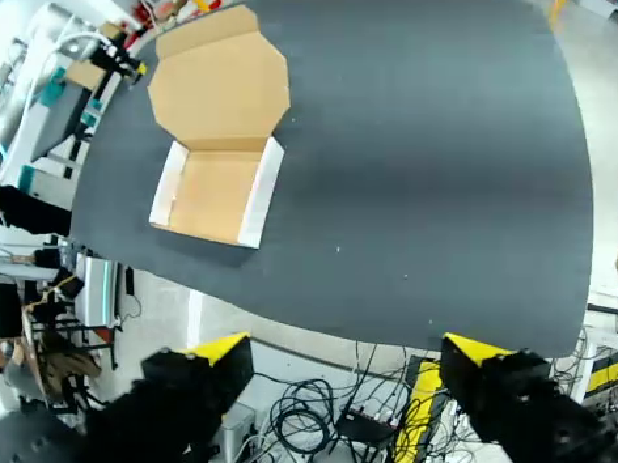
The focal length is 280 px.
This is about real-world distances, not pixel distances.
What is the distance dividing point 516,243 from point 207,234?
420mm

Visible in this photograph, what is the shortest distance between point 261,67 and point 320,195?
181 mm

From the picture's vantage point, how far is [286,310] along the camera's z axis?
343 millimetres

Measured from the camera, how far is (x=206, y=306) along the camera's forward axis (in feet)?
4.24

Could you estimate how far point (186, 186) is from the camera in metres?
0.43

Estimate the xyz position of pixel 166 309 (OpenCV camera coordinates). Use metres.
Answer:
(-0.828, 0.438, 1.387)

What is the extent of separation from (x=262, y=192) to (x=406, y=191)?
0.601 feet

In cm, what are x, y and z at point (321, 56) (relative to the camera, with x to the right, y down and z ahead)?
(1.3, -29.6, 39.8)

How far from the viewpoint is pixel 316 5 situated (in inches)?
17.20

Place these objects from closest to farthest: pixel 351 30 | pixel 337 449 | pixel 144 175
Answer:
pixel 351 30 → pixel 144 175 → pixel 337 449

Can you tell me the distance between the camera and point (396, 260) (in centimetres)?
30.8

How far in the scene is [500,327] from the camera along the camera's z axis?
0.827ft

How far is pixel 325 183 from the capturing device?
1.155 feet

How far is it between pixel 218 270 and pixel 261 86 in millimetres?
257

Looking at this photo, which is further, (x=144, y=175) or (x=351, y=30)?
(x=144, y=175)

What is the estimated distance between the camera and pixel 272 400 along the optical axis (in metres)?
0.98

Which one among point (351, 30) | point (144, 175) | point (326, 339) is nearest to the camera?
point (351, 30)

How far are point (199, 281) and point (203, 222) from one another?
9.0 cm

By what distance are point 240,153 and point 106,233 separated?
40.5cm

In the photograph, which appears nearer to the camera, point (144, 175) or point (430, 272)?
point (430, 272)

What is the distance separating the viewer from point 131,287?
4.938 ft

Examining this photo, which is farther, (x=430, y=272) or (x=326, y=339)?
(x=326, y=339)

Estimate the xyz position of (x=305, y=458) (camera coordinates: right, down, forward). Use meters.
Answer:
(-0.049, 0.952, 0.865)
